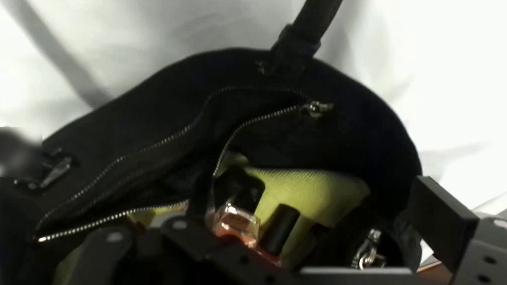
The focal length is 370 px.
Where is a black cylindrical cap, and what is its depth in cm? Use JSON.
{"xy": [285, 215], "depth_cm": 28.3}
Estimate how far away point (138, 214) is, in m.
0.231
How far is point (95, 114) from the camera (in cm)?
17.3
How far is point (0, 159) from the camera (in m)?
0.160
